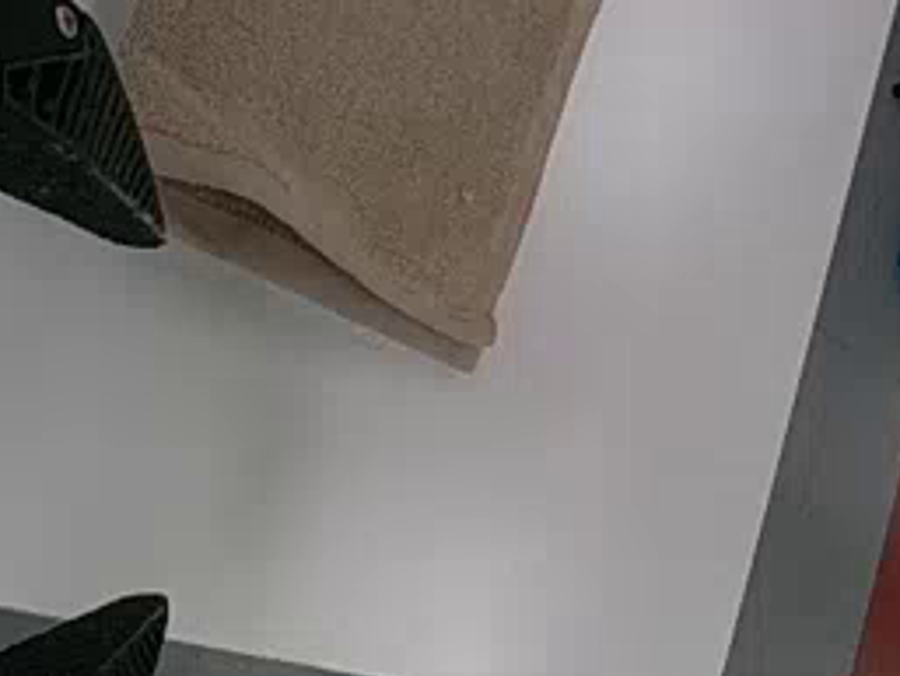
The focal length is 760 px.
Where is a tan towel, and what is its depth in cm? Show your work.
Pixel: (348, 117)
Edge pixels: (124, 58), (539, 187)
Apparent size = √((539 − 124)² + (187 − 58)²) = 435 px
True size ≈ 16.4 cm
Distance from the camera = focal length × true size ÷ apparent size = 760 × 16.4 ÷ 435 = 28.7 cm
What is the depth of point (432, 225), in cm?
30.2
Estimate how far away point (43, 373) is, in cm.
24.8
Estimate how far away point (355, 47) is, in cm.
28.1
